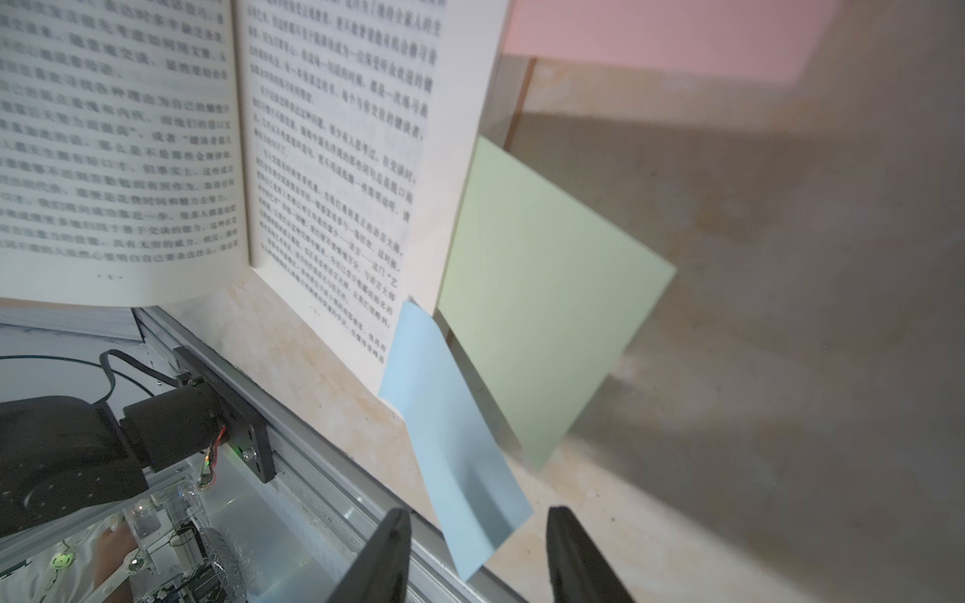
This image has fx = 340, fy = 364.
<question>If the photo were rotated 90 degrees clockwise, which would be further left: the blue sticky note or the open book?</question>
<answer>the blue sticky note</answer>
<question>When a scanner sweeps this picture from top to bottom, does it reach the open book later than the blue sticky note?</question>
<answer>no</answer>
